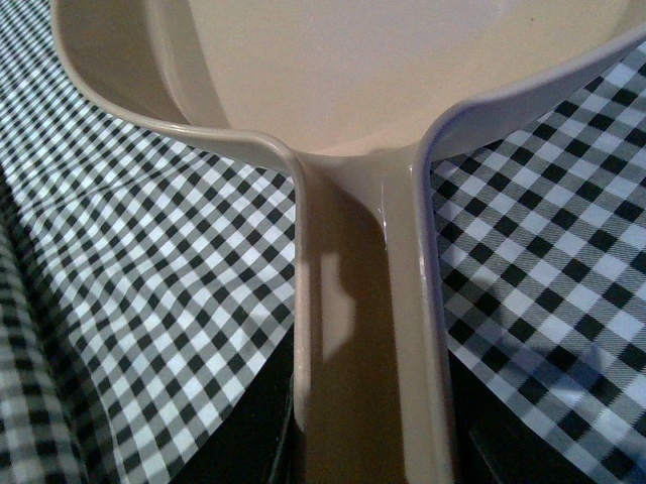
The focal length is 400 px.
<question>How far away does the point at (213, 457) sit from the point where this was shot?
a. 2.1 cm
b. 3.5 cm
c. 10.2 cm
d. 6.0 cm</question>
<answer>d</answer>
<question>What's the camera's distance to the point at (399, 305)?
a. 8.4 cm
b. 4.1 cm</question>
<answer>a</answer>
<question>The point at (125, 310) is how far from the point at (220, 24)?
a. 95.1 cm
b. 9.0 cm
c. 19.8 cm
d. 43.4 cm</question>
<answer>c</answer>
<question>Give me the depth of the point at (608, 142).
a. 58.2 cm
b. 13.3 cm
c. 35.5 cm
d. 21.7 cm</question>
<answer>d</answer>
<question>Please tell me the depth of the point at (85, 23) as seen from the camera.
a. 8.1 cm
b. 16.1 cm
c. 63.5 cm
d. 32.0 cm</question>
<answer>b</answer>
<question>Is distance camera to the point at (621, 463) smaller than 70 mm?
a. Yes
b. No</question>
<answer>b</answer>
